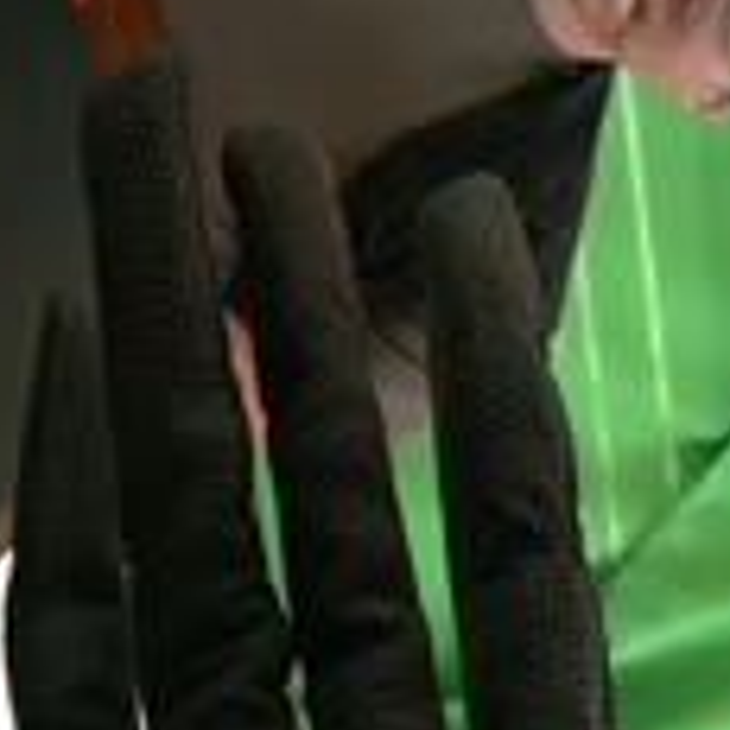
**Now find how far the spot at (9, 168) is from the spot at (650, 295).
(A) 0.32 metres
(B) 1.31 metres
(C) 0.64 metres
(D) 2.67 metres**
(B)

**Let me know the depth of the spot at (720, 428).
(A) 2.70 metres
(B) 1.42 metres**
(B)

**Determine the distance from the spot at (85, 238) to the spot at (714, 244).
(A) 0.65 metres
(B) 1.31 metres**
(B)

